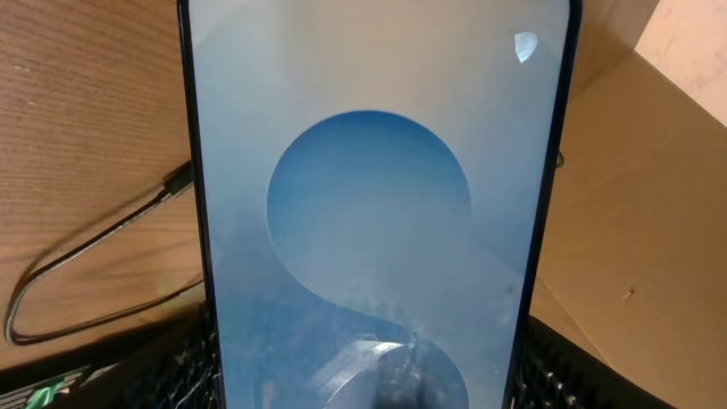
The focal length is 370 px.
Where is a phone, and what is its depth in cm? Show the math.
Position in the image: (377, 106)
Edges: (198, 204), (546, 204)
Size in pixels = 546 − 198 = 348 px
True size ≈ 7.1 cm
Distance from the camera = focal length × true size ÷ size in pixels = 370 × 7.1 ÷ 348 = 7.5 cm
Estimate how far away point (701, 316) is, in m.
0.636
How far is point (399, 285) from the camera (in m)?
0.081
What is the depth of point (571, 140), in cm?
75.2
